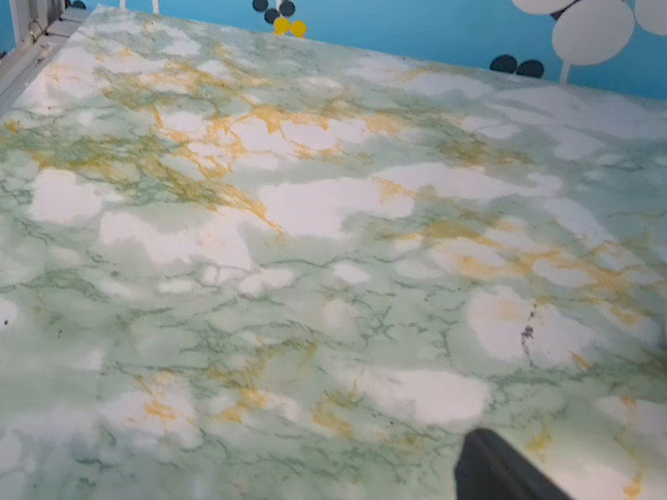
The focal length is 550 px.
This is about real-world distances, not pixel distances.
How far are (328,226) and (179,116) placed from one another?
0.423 ft

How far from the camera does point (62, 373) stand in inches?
8.96

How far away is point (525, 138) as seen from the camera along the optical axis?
43.1 centimetres

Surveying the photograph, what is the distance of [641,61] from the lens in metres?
0.52

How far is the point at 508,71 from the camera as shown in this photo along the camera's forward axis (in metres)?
0.52

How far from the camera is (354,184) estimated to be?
355mm

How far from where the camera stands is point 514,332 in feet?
1.01

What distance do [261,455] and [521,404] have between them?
4.60 inches

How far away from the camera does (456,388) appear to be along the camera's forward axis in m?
0.28

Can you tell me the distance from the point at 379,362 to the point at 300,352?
0.116ft

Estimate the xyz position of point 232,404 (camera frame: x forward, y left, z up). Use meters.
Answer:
(0.243, 0.044, -0.060)

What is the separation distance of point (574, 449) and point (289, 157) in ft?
0.64

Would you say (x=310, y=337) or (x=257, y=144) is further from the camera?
(x=257, y=144)

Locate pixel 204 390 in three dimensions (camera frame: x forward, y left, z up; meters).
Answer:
(0.243, 0.056, -0.056)

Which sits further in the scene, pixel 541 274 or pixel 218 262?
pixel 541 274

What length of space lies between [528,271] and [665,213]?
0.12 metres

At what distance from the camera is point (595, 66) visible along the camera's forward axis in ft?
1.71

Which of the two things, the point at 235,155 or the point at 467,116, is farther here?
the point at 467,116

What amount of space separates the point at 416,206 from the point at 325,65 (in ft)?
0.52

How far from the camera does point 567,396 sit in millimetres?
293

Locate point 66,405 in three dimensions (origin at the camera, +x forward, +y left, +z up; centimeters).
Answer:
(22.0, 11.0, -6.1)

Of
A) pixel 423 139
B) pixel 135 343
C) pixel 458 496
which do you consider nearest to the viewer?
pixel 458 496

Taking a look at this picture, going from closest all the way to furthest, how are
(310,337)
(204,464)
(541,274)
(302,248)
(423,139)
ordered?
1. (204,464)
2. (310,337)
3. (302,248)
4. (541,274)
5. (423,139)
